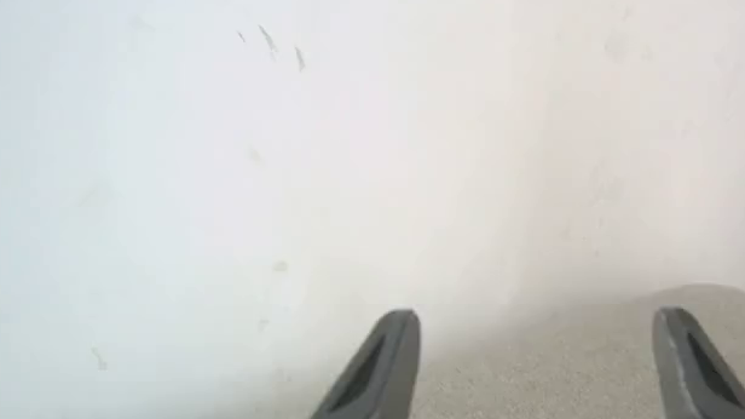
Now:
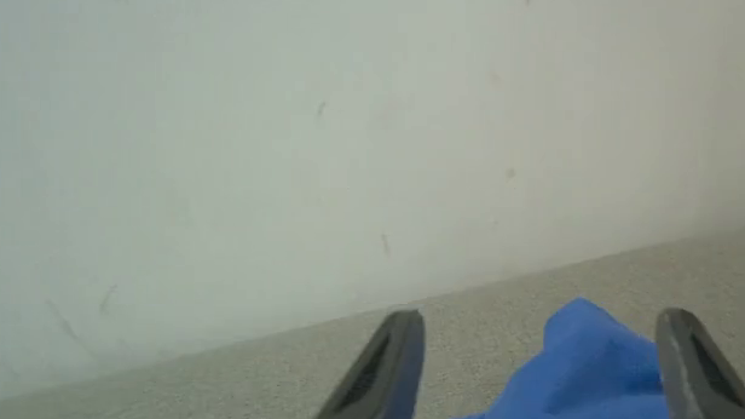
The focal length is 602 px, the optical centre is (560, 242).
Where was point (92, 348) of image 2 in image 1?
out of view
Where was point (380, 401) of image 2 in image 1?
on the gripper
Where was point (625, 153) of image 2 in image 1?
[429, 241]
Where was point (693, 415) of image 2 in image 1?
on the gripper
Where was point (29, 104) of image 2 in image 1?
out of view
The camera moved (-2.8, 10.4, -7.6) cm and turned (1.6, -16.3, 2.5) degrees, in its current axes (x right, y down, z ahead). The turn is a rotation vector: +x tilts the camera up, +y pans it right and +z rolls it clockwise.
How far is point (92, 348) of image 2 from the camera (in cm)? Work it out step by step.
Match in image 1: out of view, so can't triangulate
Estimated depth ~ 51.2 cm
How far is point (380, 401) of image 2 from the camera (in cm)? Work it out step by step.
Match in image 1: it moves with the camera, so can't triangulate
Estimated depth ~ 8.4 cm
